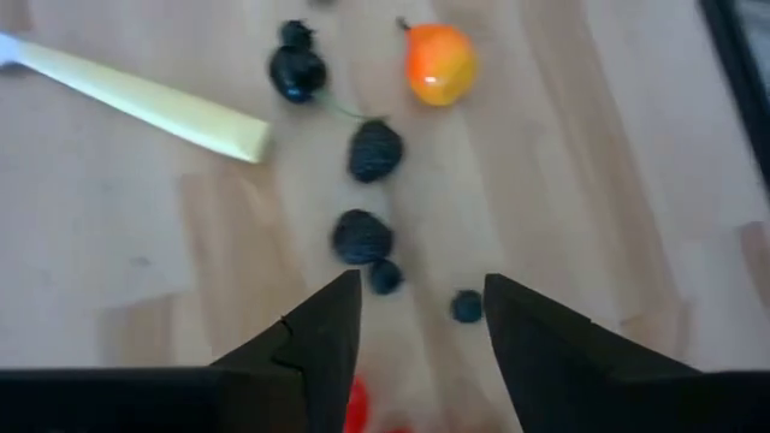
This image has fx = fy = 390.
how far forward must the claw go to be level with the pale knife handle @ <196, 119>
0.069 metres
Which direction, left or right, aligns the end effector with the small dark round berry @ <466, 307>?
right
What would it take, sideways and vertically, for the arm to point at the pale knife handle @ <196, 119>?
left by 0.090 metres and up by 0.040 metres
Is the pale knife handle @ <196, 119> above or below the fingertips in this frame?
above
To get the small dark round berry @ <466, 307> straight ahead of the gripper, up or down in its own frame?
down
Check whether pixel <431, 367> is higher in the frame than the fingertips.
no
